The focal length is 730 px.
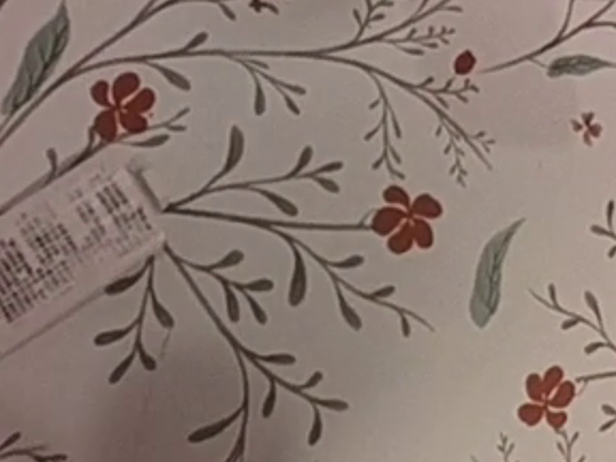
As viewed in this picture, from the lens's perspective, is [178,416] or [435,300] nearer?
[178,416]

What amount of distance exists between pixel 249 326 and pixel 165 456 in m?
0.034

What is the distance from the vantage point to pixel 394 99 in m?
0.183

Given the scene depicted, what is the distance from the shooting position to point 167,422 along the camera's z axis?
152 millimetres

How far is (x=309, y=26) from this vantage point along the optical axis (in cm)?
17.7

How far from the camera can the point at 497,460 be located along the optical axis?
17.8 cm

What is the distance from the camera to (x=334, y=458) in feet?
0.537

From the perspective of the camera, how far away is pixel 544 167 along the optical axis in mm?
196

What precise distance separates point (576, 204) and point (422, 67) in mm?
60

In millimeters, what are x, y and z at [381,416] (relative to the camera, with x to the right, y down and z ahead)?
(17, 44, 169)

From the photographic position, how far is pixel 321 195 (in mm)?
172

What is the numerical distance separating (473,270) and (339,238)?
3.8 cm

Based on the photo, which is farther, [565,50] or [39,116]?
[565,50]

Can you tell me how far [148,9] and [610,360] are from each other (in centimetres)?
15.7

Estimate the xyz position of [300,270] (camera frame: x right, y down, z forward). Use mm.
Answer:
(-2, 9, 168)

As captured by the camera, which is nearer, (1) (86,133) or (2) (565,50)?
(1) (86,133)

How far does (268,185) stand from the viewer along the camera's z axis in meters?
0.168

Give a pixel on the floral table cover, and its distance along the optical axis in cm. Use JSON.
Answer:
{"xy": [353, 411], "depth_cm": 16.7}
